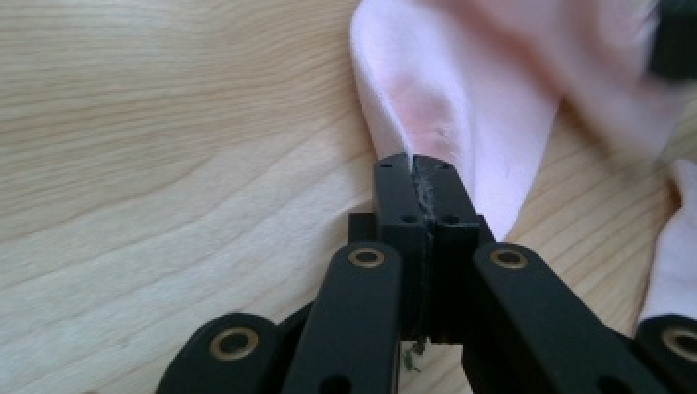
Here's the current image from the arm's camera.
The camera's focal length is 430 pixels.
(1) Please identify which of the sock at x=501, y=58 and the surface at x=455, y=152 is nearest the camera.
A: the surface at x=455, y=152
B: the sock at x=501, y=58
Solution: A
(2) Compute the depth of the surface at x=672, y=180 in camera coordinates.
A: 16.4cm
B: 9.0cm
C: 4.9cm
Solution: A
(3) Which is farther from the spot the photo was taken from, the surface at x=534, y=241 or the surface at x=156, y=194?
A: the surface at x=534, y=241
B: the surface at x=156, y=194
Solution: A
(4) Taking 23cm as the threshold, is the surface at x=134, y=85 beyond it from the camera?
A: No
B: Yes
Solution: A
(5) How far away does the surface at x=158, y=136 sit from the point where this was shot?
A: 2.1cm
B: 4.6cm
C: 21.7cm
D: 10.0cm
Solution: D
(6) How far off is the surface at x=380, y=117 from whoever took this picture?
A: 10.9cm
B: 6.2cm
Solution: A
